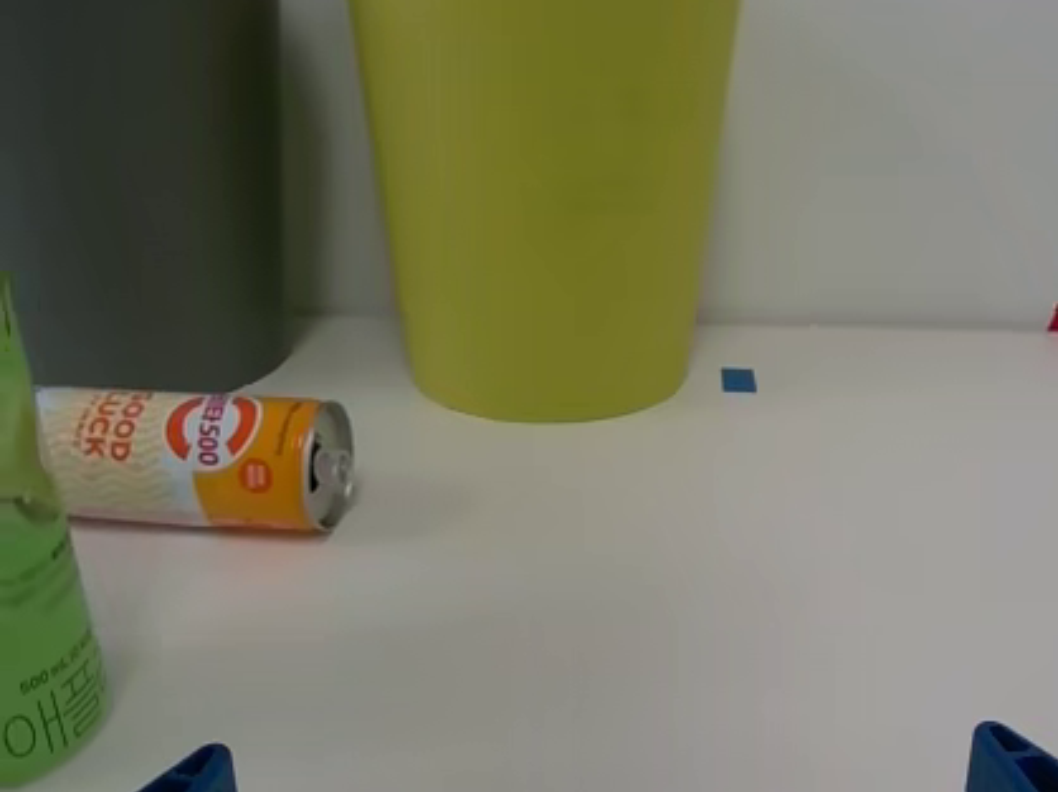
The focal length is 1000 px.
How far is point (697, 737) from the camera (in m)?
0.299
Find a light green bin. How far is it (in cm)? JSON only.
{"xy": [545, 137], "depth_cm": 43.9}
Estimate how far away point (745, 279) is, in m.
0.655
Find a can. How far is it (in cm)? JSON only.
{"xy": [99, 454], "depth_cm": 37.9}
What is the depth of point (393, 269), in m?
0.514
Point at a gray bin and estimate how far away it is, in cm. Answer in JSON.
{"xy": [140, 201], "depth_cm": 47.3}
